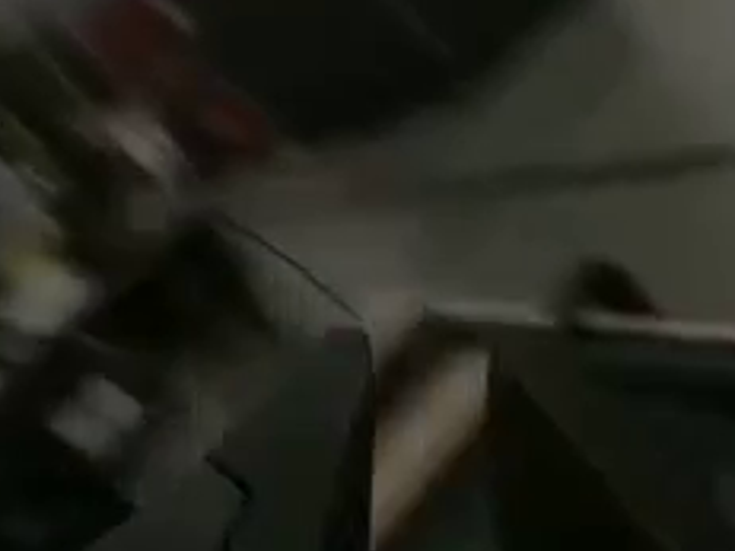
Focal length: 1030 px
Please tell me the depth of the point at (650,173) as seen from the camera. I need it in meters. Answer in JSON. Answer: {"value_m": 2.88}
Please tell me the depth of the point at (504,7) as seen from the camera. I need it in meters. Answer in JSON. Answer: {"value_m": 3.77}
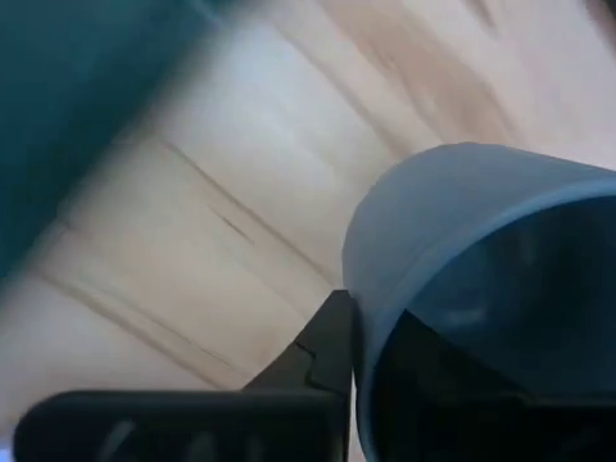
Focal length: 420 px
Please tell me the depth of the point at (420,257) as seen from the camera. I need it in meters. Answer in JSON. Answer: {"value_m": 0.08}
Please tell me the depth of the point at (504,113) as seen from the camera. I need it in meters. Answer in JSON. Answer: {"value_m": 0.19}
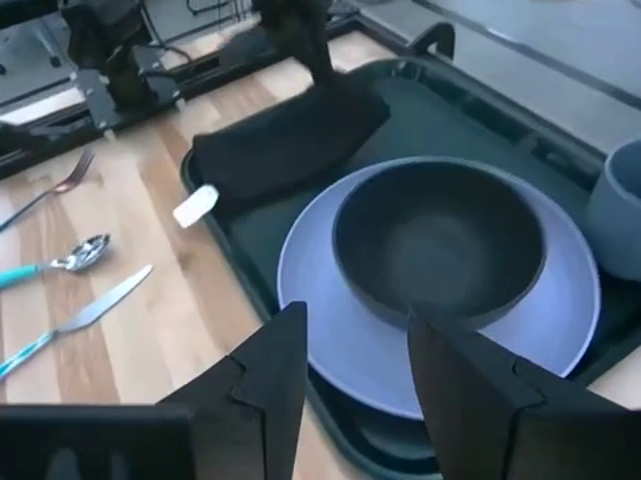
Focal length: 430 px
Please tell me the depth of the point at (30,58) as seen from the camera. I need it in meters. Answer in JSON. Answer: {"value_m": 3.05}
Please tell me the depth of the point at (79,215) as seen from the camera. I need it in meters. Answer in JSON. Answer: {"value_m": 0.51}
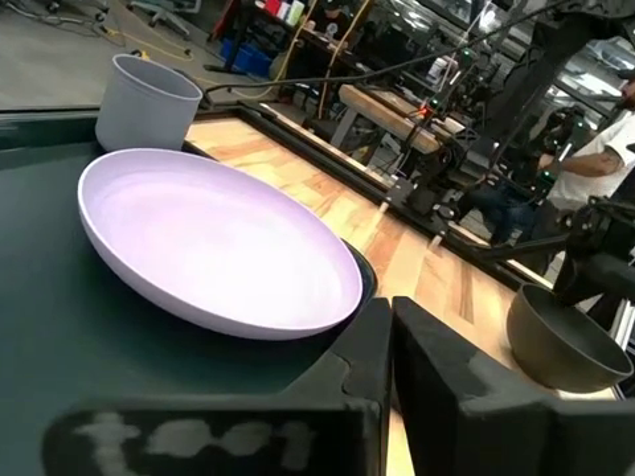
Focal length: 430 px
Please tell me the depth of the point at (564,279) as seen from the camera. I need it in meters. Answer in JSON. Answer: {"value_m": 0.55}
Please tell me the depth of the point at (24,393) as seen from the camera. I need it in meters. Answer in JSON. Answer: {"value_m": 0.23}
